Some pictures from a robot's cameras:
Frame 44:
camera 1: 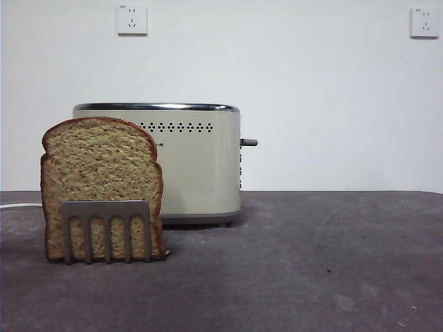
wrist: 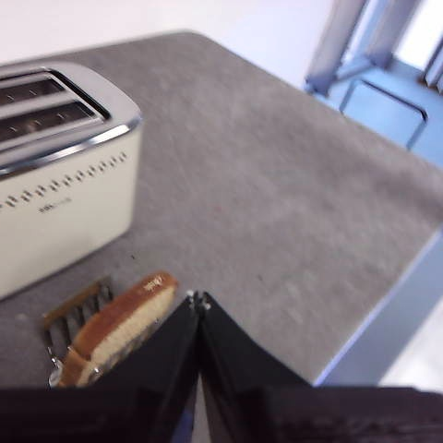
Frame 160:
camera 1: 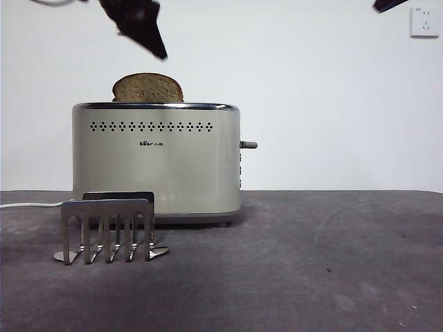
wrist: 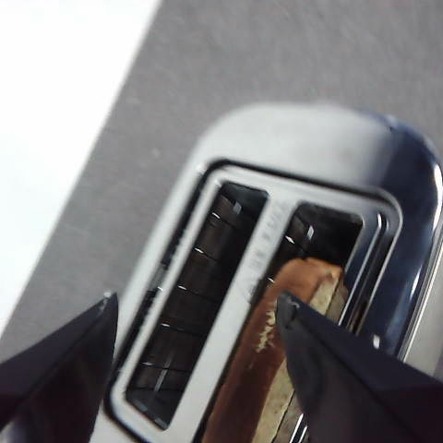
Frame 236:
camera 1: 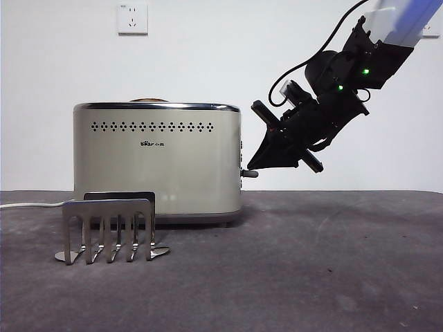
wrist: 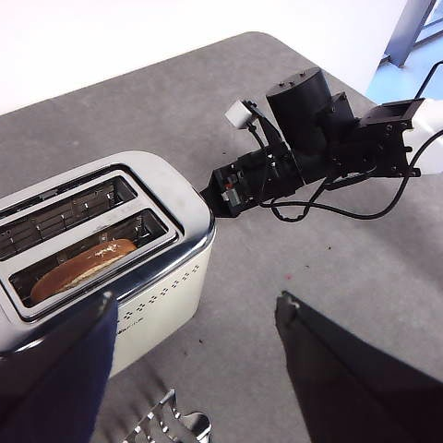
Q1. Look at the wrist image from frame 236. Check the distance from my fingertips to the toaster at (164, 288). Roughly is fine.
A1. My estimate: 269 millimetres.

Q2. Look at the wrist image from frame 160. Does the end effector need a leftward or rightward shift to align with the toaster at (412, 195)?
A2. For the toaster at (412, 195), it's right.

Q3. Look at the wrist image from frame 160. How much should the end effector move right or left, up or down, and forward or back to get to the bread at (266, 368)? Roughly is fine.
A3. About 24 millimetres to the right, 35 millimetres down and 22 millimetres forward.

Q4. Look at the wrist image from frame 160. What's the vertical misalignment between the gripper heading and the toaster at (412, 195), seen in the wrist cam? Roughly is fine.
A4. Just 13 millimetres up.

